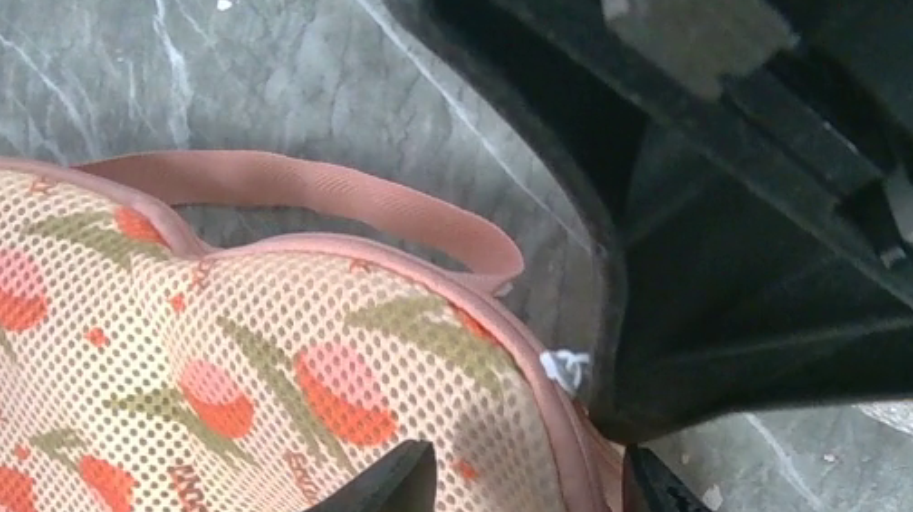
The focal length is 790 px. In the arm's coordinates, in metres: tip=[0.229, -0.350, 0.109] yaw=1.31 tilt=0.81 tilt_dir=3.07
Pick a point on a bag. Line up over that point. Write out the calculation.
Bag: at (100, 389)
Spot straight below the gripper: (529, 456)
Offset right in the image ≈ -0.114 m
Offset up in the image ≈ 0.007 m
Image right, in the arm's axes = (cos(yaw), sin(yaw)) = (cos(1.31), sin(1.31)) = (0.258, 0.966)
Image up, in the arm's axes = (-sin(yaw), cos(yaw)) = (-0.966, 0.258)
Move = offset right × image right + offset up × image up = -0.114 × (0.258, 0.966) + 0.007 × (-0.966, 0.258) = (-0.036, -0.108) m
Goal = tip + move = (0.229, -0.350) + (-0.036, -0.108) = (0.193, -0.458) m
Distance to move = √((-0.036)² + (-0.108)²) = 0.114 m
Lined up before the move (within 0.02 m)? 0.114 ≥ 0.02, so no
